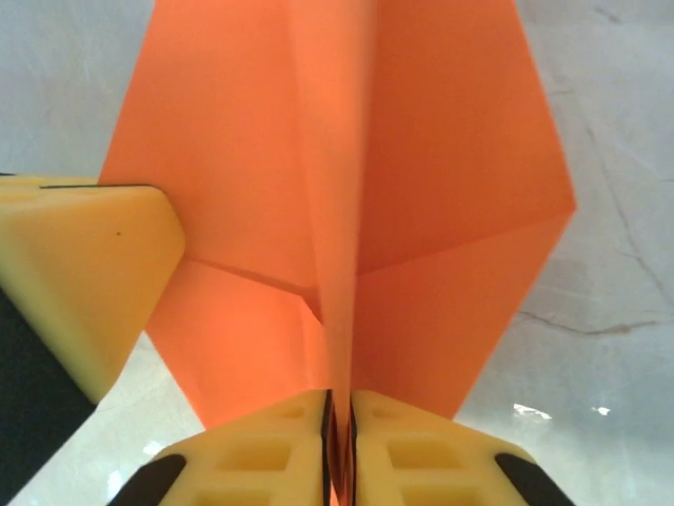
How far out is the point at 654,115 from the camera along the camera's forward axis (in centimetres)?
7.7

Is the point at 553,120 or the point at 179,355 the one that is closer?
the point at 553,120

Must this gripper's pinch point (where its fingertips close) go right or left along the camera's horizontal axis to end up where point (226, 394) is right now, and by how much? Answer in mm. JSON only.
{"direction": "left", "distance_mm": 32}

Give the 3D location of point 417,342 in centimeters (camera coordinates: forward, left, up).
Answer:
(10.0, -2.1, -2.1)

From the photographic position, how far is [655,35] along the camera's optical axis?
0.074 m

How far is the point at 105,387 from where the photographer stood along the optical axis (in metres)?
0.070

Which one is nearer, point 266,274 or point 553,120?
point 553,120

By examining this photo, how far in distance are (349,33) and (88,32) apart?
0.077m

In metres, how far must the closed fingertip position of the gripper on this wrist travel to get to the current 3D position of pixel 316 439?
0.026

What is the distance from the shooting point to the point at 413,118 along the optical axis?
8.8 centimetres

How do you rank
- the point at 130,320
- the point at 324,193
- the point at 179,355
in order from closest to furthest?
1. the point at 130,320
2. the point at 324,193
3. the point at 179,355

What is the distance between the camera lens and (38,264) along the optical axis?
0.061 meters

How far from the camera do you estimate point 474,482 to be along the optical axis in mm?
56

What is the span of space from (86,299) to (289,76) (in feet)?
0.203

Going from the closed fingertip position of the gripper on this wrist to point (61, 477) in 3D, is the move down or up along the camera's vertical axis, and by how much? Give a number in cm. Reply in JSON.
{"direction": "down", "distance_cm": 5.2}

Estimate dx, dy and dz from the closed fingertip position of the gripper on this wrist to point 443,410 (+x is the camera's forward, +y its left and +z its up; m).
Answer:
(0.009, -0.026, -0.004)

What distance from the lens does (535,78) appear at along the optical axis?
0.267 feet

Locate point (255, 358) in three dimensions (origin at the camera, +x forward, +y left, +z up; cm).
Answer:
(11.3, 2.1, -2.8)

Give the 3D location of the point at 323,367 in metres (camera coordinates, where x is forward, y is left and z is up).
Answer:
(0.107, 0.002, -0.029)

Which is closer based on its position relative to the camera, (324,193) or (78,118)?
(324,193)

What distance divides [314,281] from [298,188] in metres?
0.023

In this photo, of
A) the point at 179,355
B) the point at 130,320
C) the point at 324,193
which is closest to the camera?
the point at 130,320

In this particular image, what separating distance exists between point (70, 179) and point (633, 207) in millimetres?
121

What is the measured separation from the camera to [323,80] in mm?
91

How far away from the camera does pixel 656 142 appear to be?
0.253 feet

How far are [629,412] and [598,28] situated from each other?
79mm

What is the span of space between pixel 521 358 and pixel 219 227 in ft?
0.257
